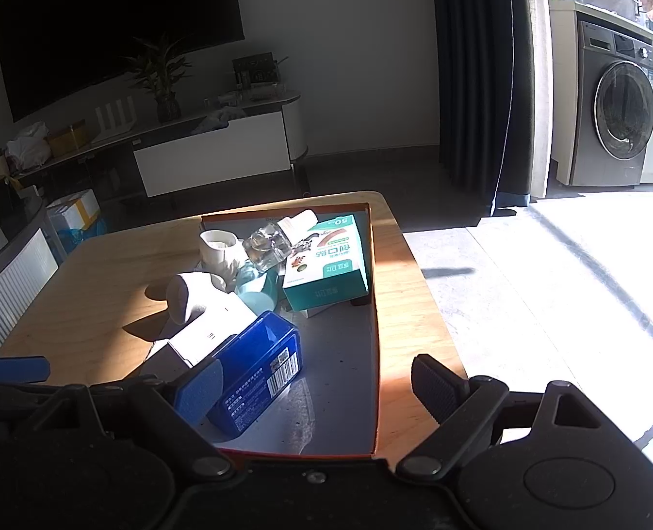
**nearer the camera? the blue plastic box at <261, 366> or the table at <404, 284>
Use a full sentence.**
Of the blue plastic box at <261, 366> and the table at <404, 284>, the one in front from the camera's view is the blue plastic box.

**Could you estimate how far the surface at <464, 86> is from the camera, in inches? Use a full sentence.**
In this image, the depth of the surface at <464, 86> is roughly 48.4 in.

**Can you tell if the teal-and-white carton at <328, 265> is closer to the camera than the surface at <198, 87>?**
Yes

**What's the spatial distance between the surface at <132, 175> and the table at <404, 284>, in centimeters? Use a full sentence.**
Going straight from the surface at <132, 175> to the table at <404, 284> covers 151.1 cm.

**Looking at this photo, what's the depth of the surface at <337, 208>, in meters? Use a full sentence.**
The camera sees the surface at <337, 208> at a depth of 0.442 m.

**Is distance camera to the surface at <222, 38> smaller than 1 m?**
No

